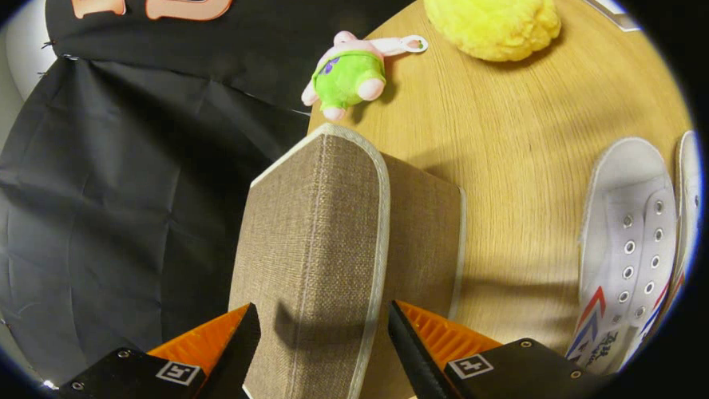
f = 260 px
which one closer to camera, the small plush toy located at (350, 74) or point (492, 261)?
It's point (492, 261).
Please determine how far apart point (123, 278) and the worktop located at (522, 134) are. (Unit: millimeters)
approx 1095mm
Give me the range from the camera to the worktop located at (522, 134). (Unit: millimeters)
About 218mm.
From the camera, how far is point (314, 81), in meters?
0.422m, roughly.
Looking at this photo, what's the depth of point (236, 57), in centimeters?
Around 74.1cm.
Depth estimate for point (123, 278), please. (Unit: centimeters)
59.6cm.
